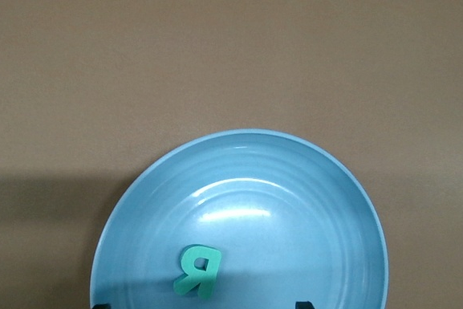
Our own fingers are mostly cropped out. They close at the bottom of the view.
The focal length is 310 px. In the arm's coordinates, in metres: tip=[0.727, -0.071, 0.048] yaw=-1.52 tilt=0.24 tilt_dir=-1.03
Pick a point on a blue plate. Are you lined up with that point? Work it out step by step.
Blue plate: pixel (266, 201)
Spot straight below the gripper: (195, 285)
Error right in the picture ≈ 0.052 m
Error up in the picture ≈ 0.053 m
Picture right, in the arm's axes = (cos(yaw), sin(yaw)) = (cos(-1.52), sin(-1.52)) = (0.051, -0.999)
Picture up, in the arm's axes = (-sin(yaw), cos(yaw)) = (0.999, 0.051)
Move = error right * picture right + error up * picture up = 0.052 * (0.051, -0.999) + 0.053 * (0.999, 0.051) = (0.056, -0.049) m
Target = tip + move = (0.727, -0.071) + (0.056, -0.049) = (0.783, -0.120) m
Distance to move = sqrt(0.056^2 + (-0.049)^2) = 0.074 m
Lined up (within 0.02 m)? 0.074 >= 0.02, so no
